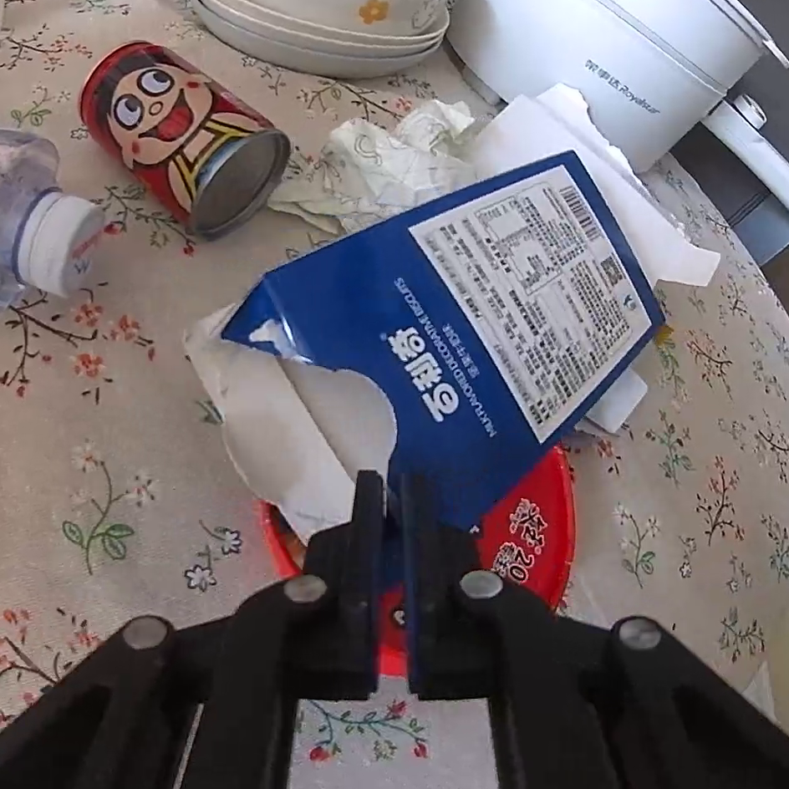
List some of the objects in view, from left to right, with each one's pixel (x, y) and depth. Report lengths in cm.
red can: [212, 160], 15.8 cm
crumpled white tissue: [367, 174], 19.7 cm
red plastic lid: [528, 538], 17.1 cm

